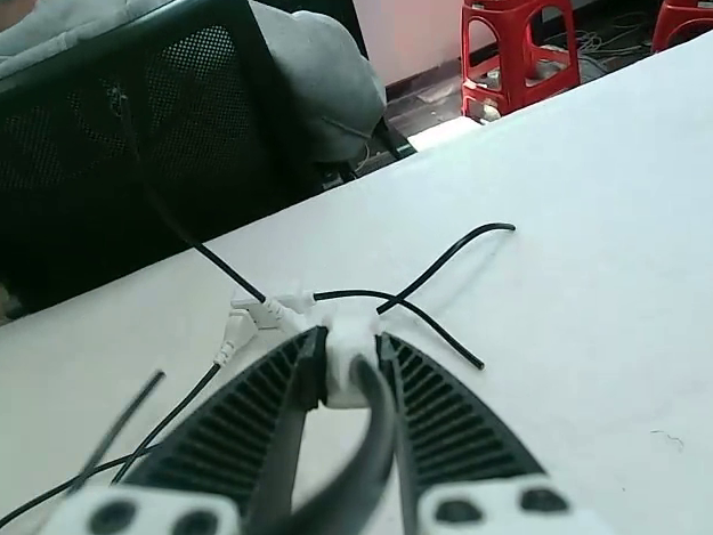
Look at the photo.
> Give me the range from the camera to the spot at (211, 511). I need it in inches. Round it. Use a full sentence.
From the look of it, the spot at (211, 511) is 3 in from the camera.
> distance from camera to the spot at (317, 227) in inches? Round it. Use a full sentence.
The spot at (317, 227) has a depth from the camera of 17 in.
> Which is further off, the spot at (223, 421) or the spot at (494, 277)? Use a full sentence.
Comparing the spot at (494, 277) and the spot at (223, 421), the more distant object is the spot at (494, 277).
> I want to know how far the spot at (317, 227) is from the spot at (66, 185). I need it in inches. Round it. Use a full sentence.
The real-world distance between the spot at (317, 227) and the spot at (66, 185) is approximately 11 in.
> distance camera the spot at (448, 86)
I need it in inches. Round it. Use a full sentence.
From where the picture was taken, the spot at (448, 86) is about 76 in away.
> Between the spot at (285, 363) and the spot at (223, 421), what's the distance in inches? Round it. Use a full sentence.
As the crow flies, the spot at (285, 363) to the spot at (223, 421) is 1 in.
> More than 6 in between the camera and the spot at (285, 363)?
No
